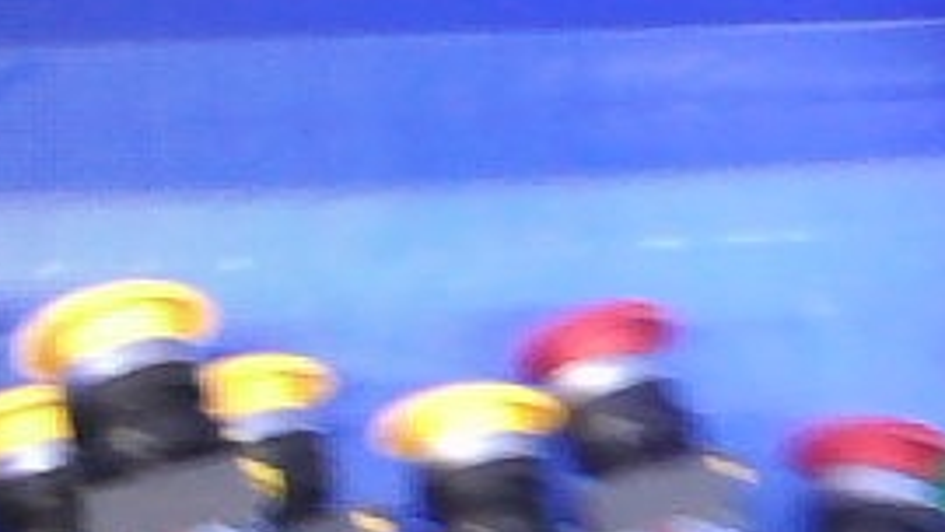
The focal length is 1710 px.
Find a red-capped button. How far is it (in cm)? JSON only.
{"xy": [624, 327], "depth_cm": 37.6}
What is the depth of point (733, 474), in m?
0.364
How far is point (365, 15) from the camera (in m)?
0.434
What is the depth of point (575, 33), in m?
0.449
